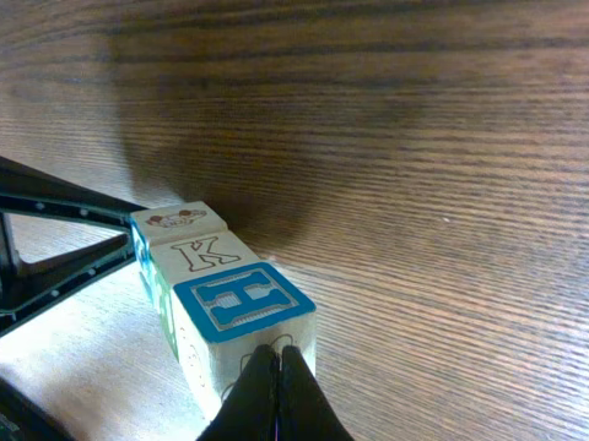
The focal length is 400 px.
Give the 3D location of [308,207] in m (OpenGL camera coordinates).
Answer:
(0.005, 0.005, -0.146)

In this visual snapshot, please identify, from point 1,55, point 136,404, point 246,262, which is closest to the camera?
point 246,262

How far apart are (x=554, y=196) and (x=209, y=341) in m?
0.094

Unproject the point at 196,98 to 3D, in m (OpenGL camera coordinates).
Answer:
(-0.039, 0.049, -0.158)

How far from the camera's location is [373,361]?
151mm

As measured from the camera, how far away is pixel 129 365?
0.255 metres

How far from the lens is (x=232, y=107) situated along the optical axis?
0.492 feet

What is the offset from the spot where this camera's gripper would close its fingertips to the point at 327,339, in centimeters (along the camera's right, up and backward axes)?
(1.8, -1.3, -6.6)

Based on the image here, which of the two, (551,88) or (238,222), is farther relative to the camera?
(238,222)

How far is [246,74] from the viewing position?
0.143m

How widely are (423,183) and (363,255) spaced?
0.033 meters

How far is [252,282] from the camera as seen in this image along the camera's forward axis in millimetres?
111

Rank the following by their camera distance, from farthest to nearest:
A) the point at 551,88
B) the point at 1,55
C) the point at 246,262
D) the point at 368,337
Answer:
the point at 1,55, the point at 368,337, the point at 246,262, the point at 551,88

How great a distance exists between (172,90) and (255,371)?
0.129 meters

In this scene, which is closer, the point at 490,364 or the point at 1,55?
the point at 490,364

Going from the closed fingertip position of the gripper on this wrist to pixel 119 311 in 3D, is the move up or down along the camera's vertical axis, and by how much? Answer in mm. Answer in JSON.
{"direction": "down", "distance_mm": 22}

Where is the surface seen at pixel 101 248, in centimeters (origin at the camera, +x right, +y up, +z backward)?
(-8.3, -1.2, -16.6)

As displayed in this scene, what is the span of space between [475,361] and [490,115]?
0.253 ft

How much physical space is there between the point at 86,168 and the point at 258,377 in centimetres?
18.6

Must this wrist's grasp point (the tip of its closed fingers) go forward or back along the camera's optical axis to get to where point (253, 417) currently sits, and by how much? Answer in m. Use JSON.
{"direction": "back", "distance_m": 0.034}

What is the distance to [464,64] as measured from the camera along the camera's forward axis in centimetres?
10.7

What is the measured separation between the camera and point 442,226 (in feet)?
0.403

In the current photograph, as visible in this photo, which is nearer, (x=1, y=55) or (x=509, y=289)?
(x=509, y=289)

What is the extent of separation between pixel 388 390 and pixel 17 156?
0.264 metres

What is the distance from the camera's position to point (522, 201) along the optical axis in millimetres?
110

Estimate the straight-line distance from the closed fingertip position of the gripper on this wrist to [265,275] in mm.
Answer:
27

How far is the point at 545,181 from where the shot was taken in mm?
106
